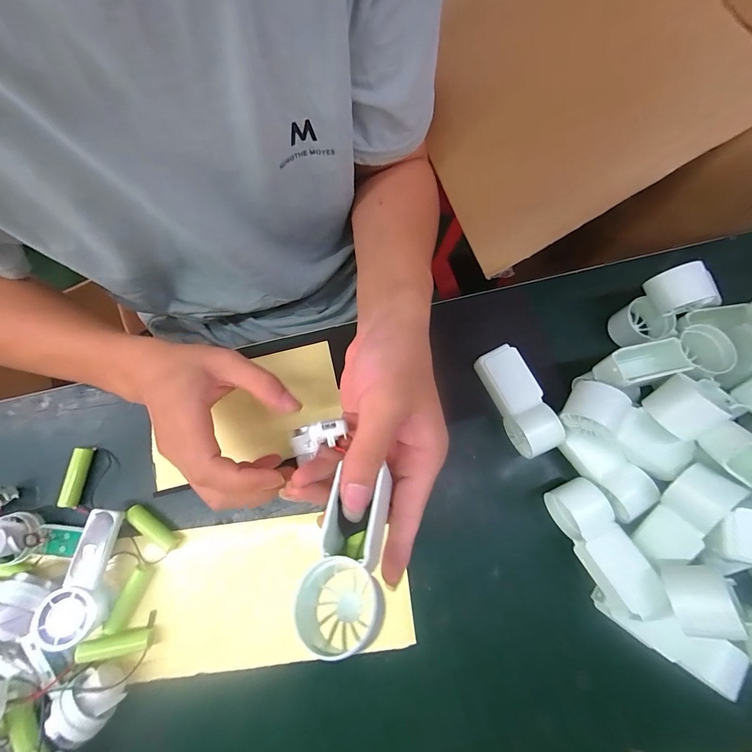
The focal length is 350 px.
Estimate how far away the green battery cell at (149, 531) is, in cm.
30.0
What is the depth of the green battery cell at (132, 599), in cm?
28.7
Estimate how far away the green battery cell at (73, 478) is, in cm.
31.5
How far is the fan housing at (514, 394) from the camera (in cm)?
31.0
